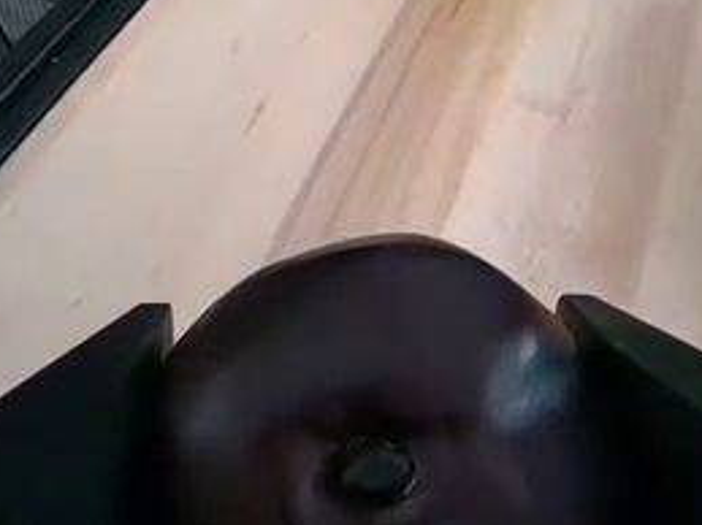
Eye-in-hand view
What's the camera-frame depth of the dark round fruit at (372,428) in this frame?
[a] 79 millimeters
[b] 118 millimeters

a

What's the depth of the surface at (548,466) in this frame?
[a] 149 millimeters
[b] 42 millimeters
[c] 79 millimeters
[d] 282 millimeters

c

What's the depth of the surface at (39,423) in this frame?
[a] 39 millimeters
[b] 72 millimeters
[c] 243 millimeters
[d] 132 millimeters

b

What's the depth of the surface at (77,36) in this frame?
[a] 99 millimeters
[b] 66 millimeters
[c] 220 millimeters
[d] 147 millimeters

c

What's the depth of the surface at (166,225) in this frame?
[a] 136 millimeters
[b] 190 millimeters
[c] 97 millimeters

b

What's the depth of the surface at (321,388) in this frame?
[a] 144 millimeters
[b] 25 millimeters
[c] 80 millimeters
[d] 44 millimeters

c

